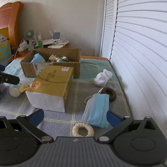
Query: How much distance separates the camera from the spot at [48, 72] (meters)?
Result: Its depth is about 0.262 m.
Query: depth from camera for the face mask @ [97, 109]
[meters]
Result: About 0.207 m.
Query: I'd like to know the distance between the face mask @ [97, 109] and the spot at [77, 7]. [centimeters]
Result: 97.1 cm
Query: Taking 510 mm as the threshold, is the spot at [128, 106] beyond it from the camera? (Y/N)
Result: N
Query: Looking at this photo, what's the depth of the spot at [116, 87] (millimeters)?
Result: 311 mm.
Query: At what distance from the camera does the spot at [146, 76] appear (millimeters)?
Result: Approximately 202 mm.
